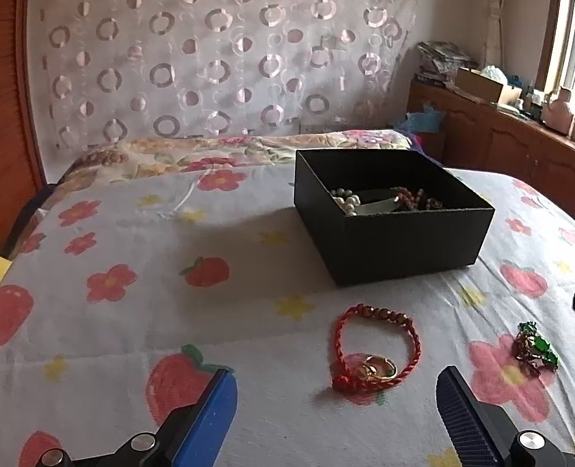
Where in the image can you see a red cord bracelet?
[377,351]

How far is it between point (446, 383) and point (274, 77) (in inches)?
82.56

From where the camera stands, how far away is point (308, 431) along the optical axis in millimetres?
144

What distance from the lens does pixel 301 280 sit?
9.47 inches

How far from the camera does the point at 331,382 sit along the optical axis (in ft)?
0.553

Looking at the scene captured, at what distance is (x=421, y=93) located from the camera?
1.994 meters

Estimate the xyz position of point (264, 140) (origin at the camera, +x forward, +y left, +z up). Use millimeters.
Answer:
(1354, 98, 377)

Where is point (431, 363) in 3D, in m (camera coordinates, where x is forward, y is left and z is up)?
(0.176, -0.084, -0.075)

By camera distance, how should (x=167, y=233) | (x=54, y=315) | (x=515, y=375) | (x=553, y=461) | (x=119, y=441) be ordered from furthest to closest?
1. (x=167, y=233)
2. (x=54, y=315)
3. (x=515, y=375)
4. (x=119, y=441)
5. (x=553, y=461)

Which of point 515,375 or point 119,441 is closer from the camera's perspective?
point 119,441

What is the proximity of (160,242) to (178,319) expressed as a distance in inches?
3.75

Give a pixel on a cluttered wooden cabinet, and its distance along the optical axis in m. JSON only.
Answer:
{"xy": [533, 141], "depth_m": 1.219}

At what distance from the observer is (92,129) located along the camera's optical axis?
179.1cm

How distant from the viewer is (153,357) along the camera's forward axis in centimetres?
18.1

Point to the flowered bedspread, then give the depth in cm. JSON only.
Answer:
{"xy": [283, 463], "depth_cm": 13.0}

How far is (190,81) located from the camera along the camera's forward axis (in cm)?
182.6

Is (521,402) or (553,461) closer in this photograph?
(553,461)

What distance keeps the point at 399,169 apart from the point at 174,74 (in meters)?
1.864

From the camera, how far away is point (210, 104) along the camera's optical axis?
1.928 meters

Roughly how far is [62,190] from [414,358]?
1.148m
